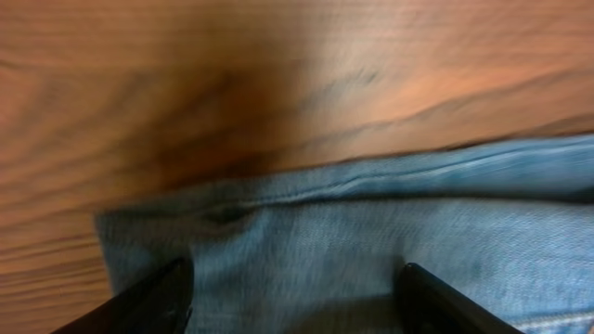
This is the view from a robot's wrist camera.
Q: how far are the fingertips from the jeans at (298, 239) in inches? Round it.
Around 1 inch
